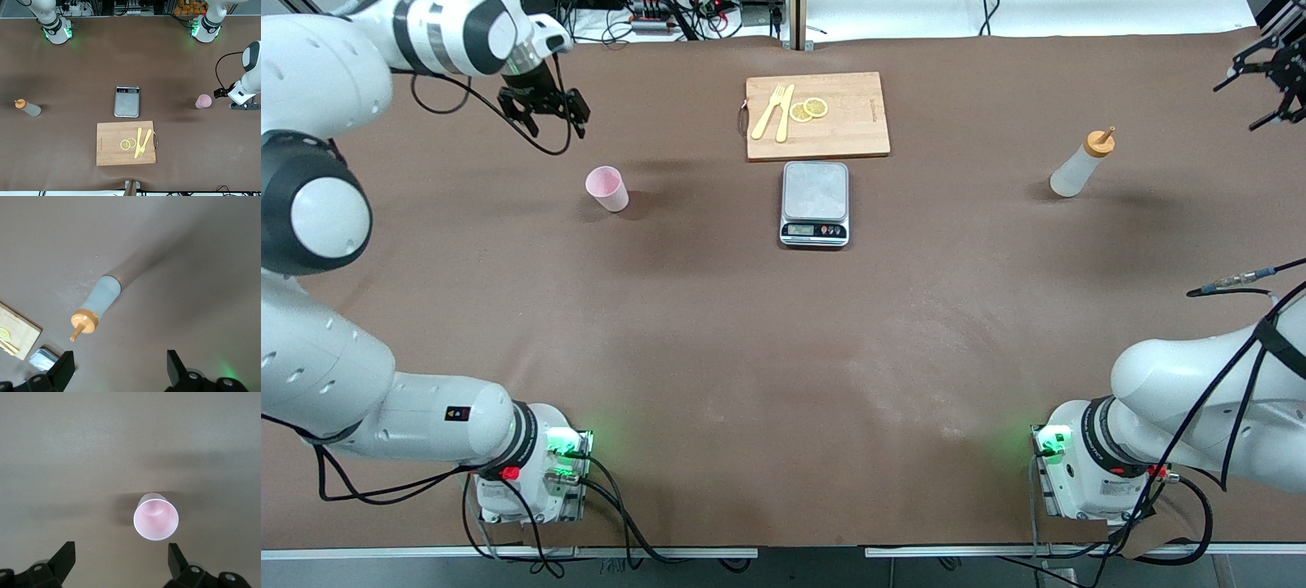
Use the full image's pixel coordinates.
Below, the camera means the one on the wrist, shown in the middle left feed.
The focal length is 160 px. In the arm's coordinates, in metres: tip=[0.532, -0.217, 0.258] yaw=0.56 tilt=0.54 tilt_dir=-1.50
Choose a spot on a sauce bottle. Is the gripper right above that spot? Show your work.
Sauce bottle: at (102, 303)
Spot straight below the gripper: (155, 260)
Error right in the image ≈ -0.101 m
Error up in the image ≈ -0.073 m
Image right, in the arm's axes = (cos(yaw), sin(yaw)) = (cos(0.56), sin(0.56)) = (0.847, 0.531)
Image up, in the arm's axes = (-sin(yaw), cos(yaw)) = (-0.531, 0.847)
Move = error right × image right + error up × image up = -0.101 × (0.847, 0.531) + (-0.073) × (-0.531, 0.847) = (-0.047, -0.115) m
Target = tip + move = (0.532, -0.217) + (-0.047, -0.115) = (0.485, -0.332) m
Length of the move = √((-0.047)² + (-0.115)²) = 0.124 m
Lined up (within 0.02 m)? 0.124 ≥ 0.02, so no
